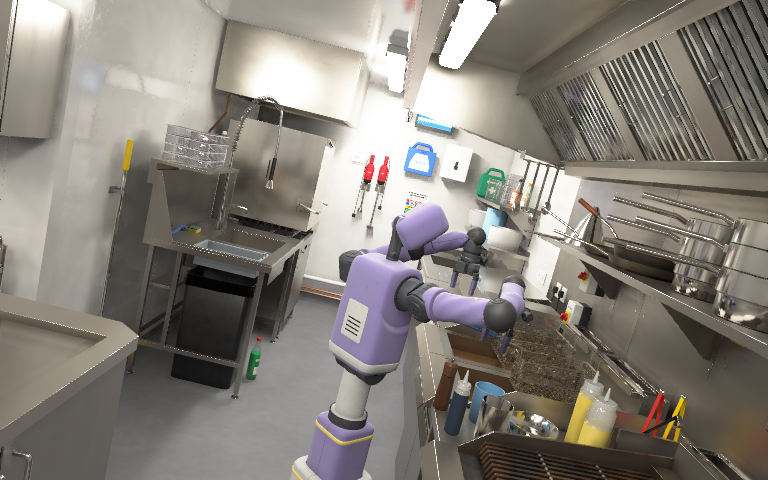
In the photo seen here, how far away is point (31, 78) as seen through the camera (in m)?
2.210

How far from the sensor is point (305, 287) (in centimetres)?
575.0

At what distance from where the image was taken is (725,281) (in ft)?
4.419

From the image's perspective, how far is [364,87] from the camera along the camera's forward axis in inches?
185.58

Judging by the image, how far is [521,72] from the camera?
10.653 ft

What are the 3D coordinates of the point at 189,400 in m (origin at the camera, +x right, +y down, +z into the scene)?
(-1.165, 0.962, 3.257)

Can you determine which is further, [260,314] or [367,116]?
[367,116]

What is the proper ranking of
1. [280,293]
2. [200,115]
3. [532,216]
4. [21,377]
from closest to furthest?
[21,377] → [532,216] → [200,115] → [280,293]

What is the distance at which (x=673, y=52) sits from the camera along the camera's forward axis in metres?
1.640

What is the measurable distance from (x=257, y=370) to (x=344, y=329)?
2.325m

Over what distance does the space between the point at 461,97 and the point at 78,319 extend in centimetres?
241.4

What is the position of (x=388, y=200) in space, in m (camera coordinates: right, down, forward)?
(0.047, -0.410, 5.638)

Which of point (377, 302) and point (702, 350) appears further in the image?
point (702, 350)

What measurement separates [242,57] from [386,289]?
10.118ft

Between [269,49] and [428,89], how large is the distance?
54.45 inches

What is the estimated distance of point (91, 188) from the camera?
2781 mm

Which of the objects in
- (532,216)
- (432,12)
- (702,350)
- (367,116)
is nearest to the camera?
(432,12)

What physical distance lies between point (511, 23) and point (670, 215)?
113.2 centimetres

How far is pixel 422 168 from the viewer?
5483 millimetres

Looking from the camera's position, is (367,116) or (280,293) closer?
(280,293)

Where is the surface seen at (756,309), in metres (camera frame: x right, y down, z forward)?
(0.877, 0.164, 1.280)

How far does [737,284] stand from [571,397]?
112.6cm

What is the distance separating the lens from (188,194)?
3.761m
